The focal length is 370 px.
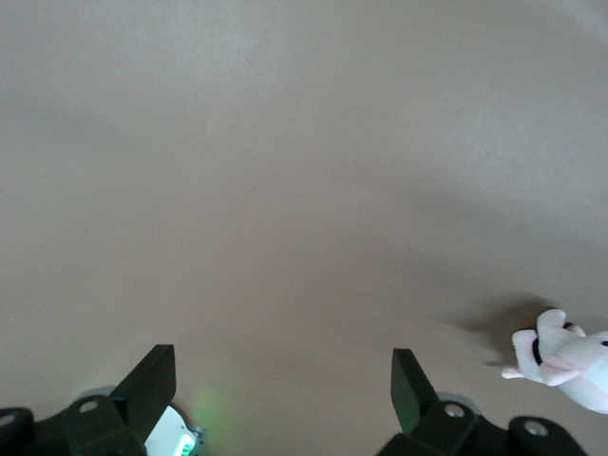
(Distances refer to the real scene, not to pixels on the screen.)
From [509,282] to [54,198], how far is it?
728mm

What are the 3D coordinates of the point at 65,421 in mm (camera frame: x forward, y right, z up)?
(101, -67, -53)

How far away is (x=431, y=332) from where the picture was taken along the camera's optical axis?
2.024 feet

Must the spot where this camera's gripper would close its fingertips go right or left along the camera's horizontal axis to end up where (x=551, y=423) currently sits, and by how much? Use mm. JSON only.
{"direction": "right", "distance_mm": 75}

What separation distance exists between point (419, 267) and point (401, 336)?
129 millimetres

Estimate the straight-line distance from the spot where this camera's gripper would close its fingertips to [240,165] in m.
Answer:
0.417

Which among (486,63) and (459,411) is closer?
(459,411)

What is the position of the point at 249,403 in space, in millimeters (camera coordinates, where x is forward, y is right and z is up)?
(677, -106, -316)

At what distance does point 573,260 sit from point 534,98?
0.856 ft

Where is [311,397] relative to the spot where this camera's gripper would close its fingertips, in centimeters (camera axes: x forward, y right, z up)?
(50.3, 1.8, -23.9)

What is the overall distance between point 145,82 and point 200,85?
0.078 meters

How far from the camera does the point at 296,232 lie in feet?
1.869

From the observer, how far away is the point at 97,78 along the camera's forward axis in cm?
50.9

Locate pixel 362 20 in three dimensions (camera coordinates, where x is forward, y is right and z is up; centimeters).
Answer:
(47.1, 7.2, 27.3)

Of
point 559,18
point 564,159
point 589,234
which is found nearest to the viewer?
point 559,18

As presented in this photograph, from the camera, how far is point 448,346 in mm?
624

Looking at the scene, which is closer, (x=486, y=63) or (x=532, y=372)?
(x=486, y=63)

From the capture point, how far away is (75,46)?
0.497 metres

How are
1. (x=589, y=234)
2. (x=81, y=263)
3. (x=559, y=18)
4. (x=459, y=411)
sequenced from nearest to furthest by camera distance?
(x=459, y=411)
(x=559, y=18)
(x=589, y=234)
(x=81, y=263)

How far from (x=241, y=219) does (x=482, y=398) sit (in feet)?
1.738

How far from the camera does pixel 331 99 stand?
505mm

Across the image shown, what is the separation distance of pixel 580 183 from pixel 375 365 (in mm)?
425

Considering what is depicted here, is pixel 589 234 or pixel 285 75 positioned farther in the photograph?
pixel 589 234

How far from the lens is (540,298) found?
59.0 cm

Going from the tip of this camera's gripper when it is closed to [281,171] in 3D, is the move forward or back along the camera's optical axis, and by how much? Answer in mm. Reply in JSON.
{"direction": "forward", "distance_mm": 376}

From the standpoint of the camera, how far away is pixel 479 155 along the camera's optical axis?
521mm

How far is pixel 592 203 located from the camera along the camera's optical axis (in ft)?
1.767
